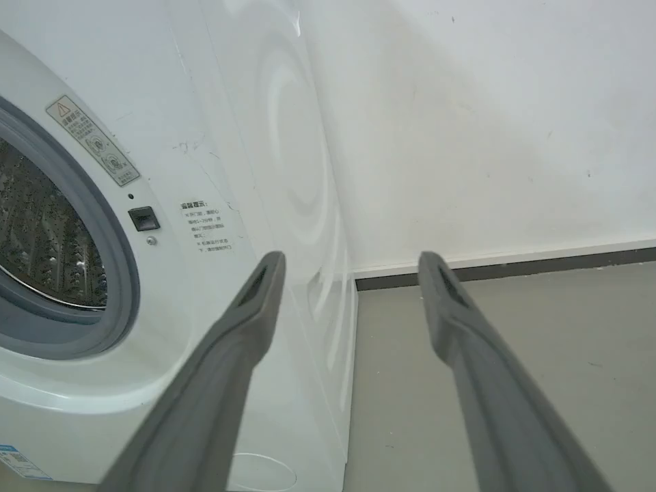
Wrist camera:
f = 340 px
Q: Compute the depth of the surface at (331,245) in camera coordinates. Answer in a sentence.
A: In this image, the depth of the surface at (331,245) is roughly 25.1 inches.
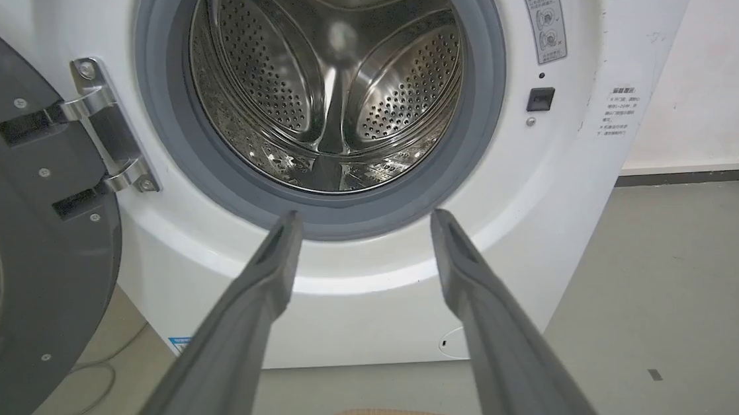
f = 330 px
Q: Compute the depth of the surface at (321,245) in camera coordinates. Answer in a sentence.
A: In this image, the depth of the surface at (321,245) is roughly 16.6 inches.
